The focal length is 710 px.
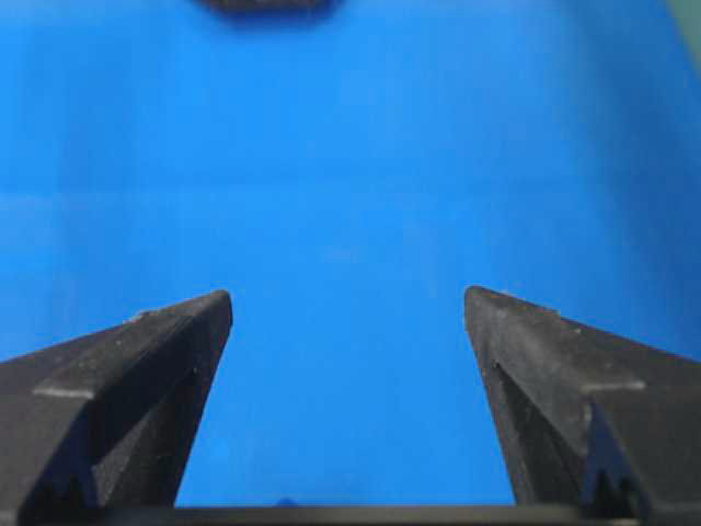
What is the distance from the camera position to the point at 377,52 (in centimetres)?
58.0

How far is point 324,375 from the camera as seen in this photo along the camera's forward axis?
444mm

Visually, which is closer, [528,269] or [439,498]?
[439,498]

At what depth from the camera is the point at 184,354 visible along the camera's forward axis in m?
0.131

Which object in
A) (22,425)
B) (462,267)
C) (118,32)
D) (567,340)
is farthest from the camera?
(118,32)

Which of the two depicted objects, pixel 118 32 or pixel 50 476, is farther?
pixel 118 32

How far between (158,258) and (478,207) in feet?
0.743

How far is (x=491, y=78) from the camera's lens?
568mm

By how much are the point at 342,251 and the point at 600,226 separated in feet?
0.604

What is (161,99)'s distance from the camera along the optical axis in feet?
1.812

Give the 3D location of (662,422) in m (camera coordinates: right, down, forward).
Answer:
(0.036, 0.017, 0.081)

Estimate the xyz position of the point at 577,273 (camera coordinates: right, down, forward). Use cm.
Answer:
(15.9, 0.1, 48.7)

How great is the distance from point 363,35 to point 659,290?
1.005 feet

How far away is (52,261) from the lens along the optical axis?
0.473m

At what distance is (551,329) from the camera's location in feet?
0.385

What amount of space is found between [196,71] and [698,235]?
15.58 inches

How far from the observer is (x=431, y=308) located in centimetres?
47.1

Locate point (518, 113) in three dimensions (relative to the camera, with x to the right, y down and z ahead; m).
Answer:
(0.134, -0.123, 0.551)

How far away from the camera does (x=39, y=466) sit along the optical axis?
0.080 metres

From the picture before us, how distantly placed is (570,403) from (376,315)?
370 millimetres

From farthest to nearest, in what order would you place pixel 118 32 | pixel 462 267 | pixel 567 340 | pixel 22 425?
pixel 118 32, pixel 462 267, pixel 567 340, pixel 22 425

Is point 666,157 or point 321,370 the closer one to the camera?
point 321,370

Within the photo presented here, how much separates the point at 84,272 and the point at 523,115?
0.341 metres
